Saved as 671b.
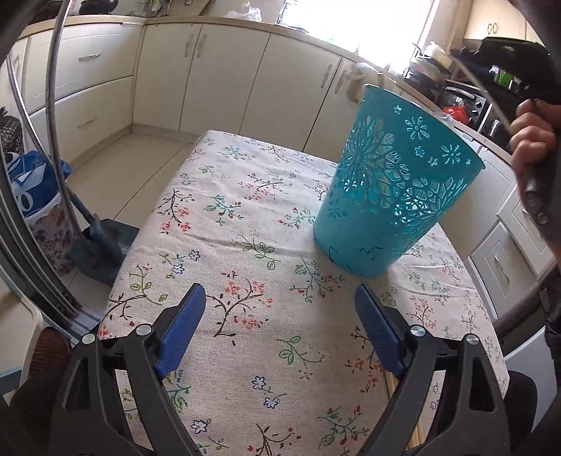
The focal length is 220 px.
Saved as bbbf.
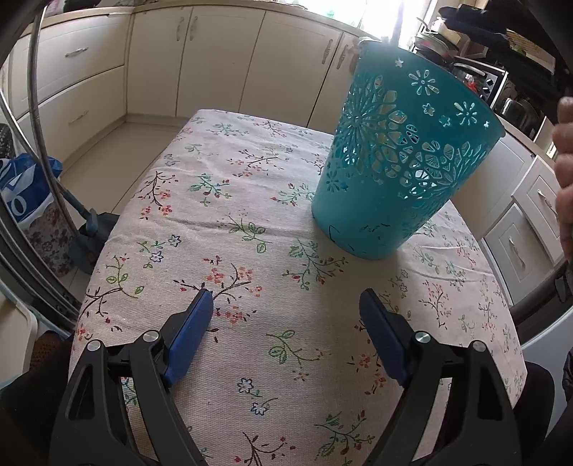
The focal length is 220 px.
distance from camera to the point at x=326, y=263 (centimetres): 17.1
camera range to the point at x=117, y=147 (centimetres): 84.6
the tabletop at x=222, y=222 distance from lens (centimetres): 16.7
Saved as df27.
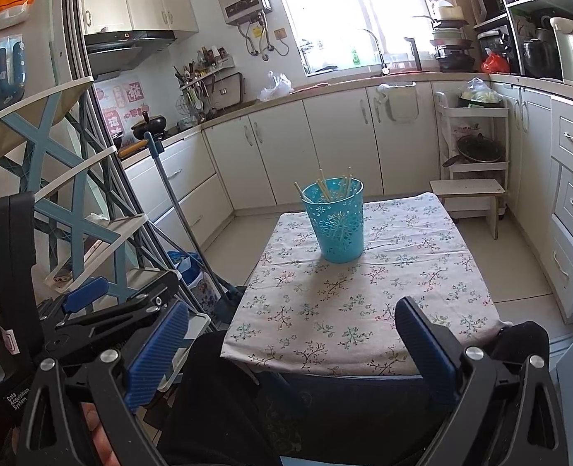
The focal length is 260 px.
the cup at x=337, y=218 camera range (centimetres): 49.9
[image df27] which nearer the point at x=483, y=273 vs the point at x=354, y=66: point at x=483, y=273
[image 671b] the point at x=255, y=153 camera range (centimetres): 32.4
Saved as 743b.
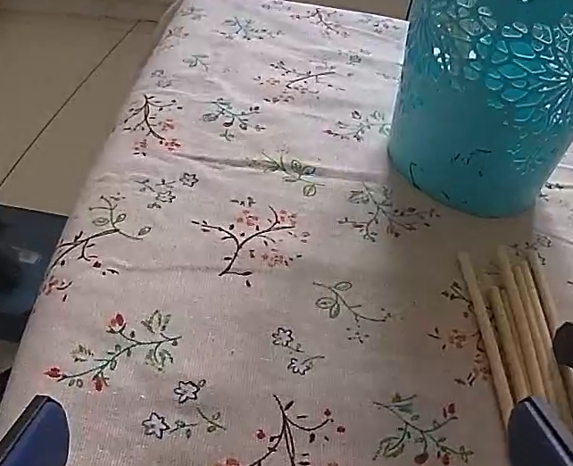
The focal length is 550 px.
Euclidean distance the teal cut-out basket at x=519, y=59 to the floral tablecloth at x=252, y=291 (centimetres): 16.3
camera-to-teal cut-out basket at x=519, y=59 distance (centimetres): 23.0
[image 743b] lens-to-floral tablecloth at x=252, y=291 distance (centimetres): 23.8
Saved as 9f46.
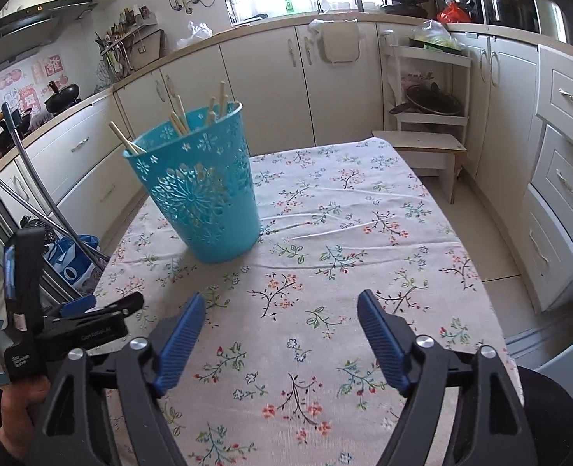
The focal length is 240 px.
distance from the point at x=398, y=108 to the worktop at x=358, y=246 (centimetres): 80.6
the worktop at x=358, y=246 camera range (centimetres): 26.1
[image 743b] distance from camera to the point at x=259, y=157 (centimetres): 30.7
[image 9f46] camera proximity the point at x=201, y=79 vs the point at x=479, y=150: point at x=479, y=150
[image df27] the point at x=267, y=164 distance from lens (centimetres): 165.7
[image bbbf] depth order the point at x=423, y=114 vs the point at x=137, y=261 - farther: point at x=137, y=261
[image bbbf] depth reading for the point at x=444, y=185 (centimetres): 11.8
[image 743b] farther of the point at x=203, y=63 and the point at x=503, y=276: point at x=203, y=63
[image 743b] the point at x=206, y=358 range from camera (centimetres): 21.0
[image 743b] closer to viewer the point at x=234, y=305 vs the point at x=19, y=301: point at x=234, y=305
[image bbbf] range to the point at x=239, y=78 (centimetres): 89.2
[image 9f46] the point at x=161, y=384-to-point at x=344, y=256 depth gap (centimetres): 19.6
